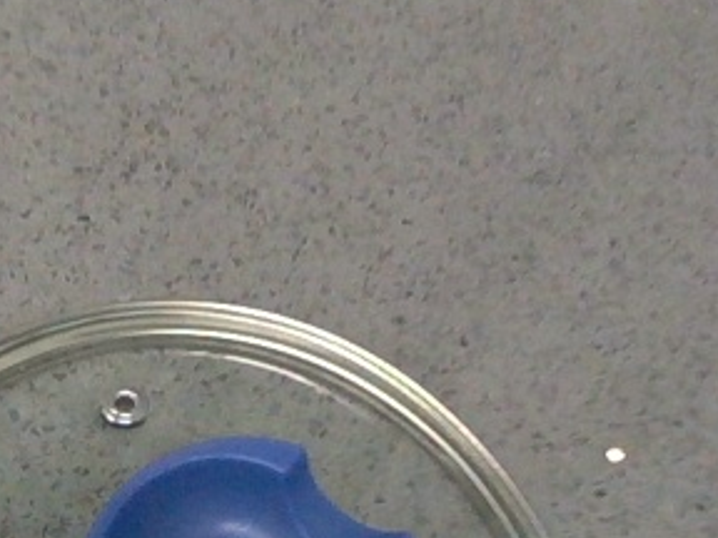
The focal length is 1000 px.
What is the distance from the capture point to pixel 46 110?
269 mm

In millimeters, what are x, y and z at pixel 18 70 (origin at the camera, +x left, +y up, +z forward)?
(97, 56, 274)

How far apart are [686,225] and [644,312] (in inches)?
1.85

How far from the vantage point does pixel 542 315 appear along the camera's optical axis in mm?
292

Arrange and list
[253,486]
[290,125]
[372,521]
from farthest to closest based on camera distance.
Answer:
1. [290,125]
2. [372,521]
3. [253,486]

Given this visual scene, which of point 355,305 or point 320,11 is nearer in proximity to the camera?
point 355,305

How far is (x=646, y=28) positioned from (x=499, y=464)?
0.713 feet

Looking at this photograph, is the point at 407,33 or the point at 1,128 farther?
the point at 407,33

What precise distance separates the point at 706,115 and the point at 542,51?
0.067 metres

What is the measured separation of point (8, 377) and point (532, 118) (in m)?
0.198

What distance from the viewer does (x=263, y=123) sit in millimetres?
296

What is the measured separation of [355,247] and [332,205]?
0.050 ft

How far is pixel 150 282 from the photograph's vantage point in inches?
9.83

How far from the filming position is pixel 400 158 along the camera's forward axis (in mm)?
308

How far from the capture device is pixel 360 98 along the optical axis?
1.040 ft

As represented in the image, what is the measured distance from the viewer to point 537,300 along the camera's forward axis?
0.965 ft

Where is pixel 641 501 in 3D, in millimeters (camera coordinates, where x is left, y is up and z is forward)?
(-72, -59, 266)

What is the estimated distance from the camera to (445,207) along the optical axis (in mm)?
302

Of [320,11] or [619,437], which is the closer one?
[619,437]

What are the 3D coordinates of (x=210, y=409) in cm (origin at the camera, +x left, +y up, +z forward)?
(3.5, -3.3, 23.6)

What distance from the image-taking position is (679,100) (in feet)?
1.235

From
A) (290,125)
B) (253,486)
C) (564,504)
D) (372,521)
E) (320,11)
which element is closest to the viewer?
(253,486)

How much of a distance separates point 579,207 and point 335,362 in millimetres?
114
